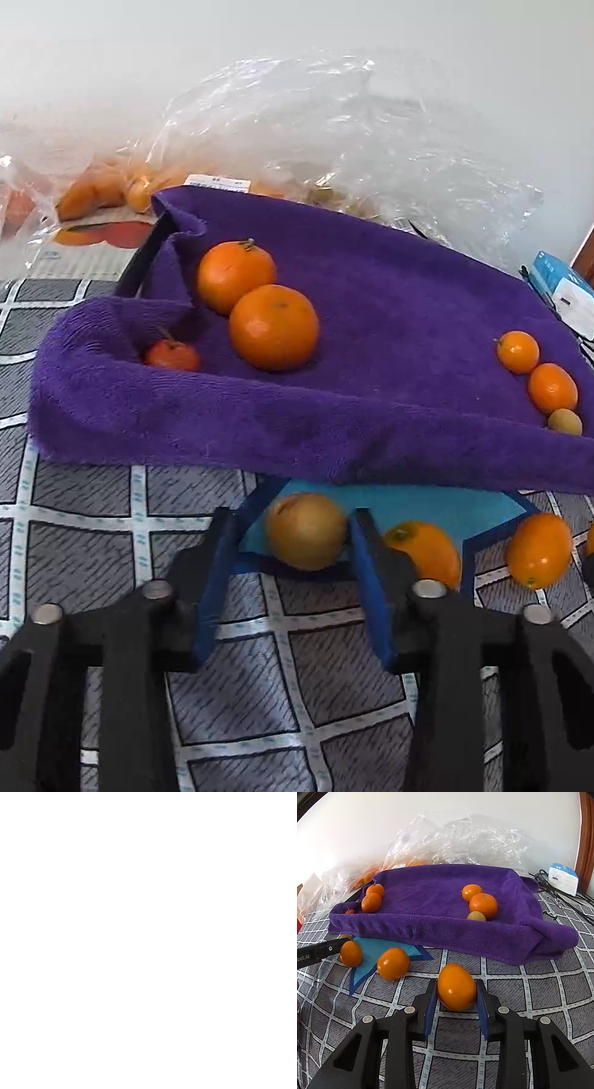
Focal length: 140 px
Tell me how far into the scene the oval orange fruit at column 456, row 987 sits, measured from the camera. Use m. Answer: 0.098
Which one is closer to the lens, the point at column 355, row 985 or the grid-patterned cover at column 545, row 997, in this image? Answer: grid-patterned cover at column 545, row 997
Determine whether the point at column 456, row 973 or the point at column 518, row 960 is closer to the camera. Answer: point at column 456, row 973
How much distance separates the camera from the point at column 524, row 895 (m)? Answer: 0.171
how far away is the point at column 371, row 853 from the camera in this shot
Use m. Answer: 0.419
